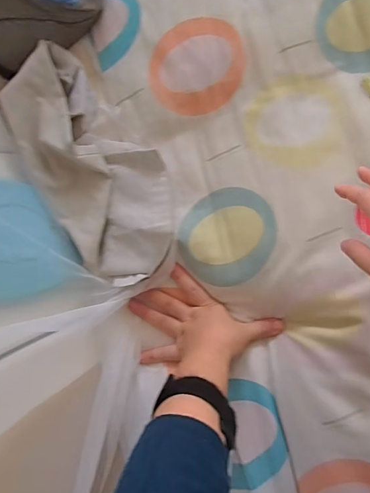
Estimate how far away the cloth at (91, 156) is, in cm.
45.6
